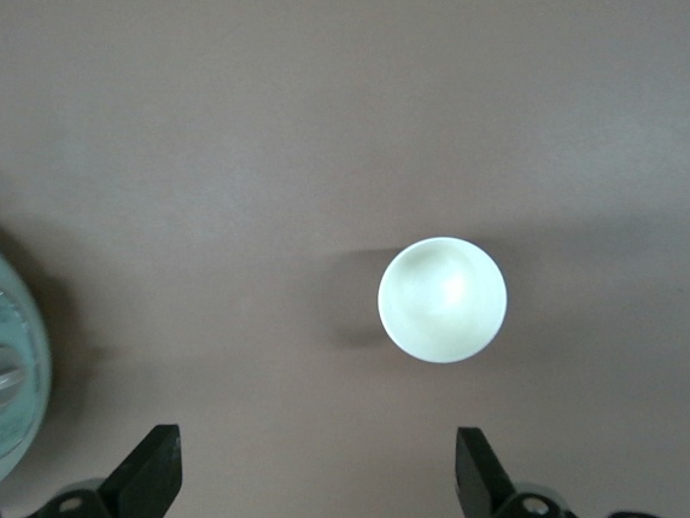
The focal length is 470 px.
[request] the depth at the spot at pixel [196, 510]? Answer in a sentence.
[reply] In camera coordinates, the spot at pixel [196, 510] has a depth of 39 cm.
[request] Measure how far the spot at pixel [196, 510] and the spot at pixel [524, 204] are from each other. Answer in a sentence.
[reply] The segment joining the spot at pixel [196, 510] and the spot at pixel [524, 204] has a length of 37 cm.
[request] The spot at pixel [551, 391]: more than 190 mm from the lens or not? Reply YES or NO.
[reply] YES.
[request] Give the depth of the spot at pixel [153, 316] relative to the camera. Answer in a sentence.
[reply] Along the camera's viewing axis, the spot at pixel [153, 316] is 37 cm out.
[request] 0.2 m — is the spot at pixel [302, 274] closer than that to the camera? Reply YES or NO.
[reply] NO.
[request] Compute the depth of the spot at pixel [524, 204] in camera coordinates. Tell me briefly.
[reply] The depth of the spot at pixel [524, 204] is 36 cm.
